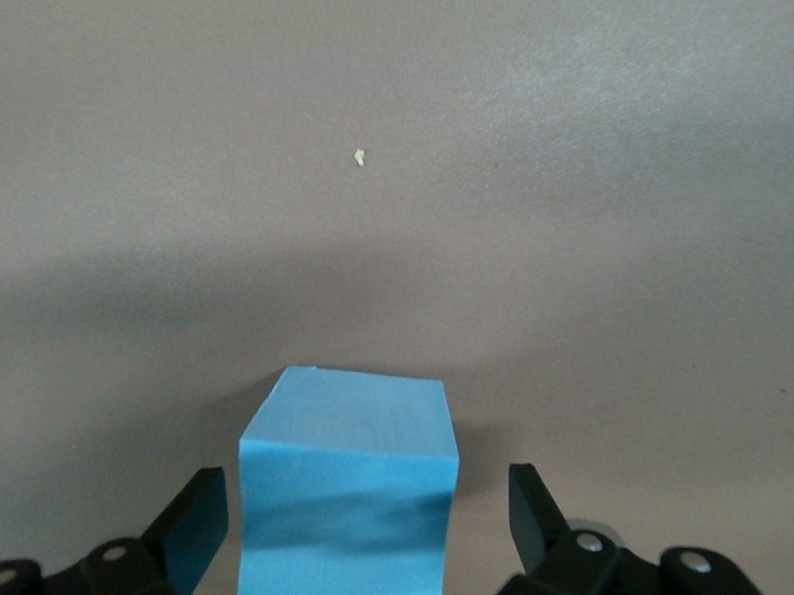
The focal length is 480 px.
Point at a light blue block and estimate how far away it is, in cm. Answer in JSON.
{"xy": [349, 453], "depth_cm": 12.8}
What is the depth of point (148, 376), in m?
0.183
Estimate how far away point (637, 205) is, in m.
0.173
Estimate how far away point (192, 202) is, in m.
0.171
